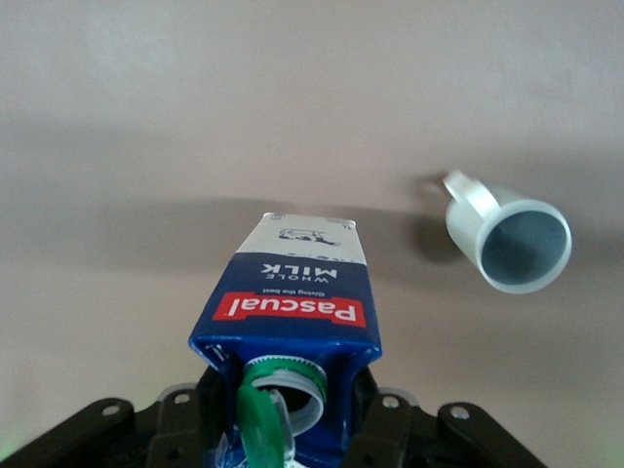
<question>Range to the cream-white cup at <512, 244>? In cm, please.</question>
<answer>39.8</answer>
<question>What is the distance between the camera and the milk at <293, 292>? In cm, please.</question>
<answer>15.9</answer>
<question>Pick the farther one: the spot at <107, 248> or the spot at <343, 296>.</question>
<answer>spot at <107, 248></answer>
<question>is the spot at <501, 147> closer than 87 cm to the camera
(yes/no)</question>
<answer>Yes.</answer>
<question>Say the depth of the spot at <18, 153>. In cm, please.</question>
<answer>40.2</answer>
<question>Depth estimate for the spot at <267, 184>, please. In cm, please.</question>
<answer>41.0</answer>
